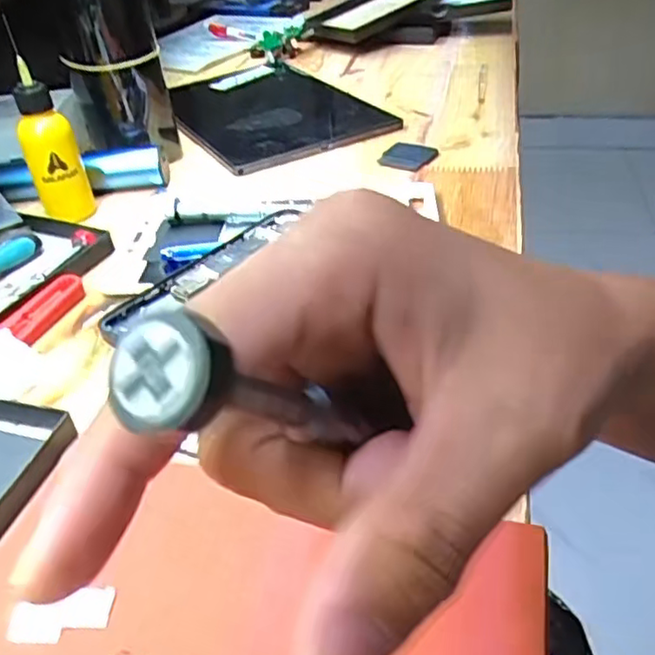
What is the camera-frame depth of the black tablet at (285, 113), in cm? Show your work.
Edge pixels: (169, 90), (401, 127)
Physical size across the line of sight ≈ 20.9 cm
Size in the image = sqrt((401 - 169)^2 + (127 - 90)^2) = 235 px
Focal length ≈ 650 px
Distance from the camera = focal length * physical size / size in the image = 650 * 20.9 / 235 = 57.8 cm
